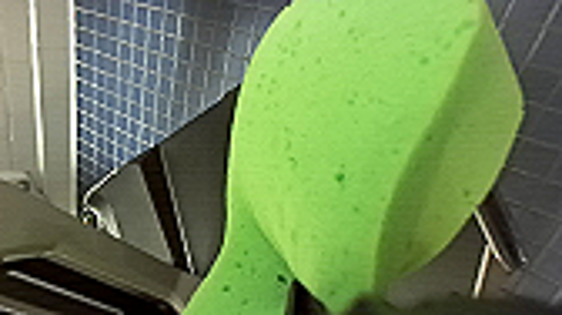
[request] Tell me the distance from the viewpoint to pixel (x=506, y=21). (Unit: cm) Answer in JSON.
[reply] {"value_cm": 43.5}
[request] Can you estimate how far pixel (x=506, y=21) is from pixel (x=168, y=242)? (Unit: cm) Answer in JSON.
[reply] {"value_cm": 62.8}
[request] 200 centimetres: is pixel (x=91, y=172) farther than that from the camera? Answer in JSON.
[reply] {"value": false}
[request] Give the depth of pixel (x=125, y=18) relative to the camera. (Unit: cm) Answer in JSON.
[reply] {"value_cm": 78.6}
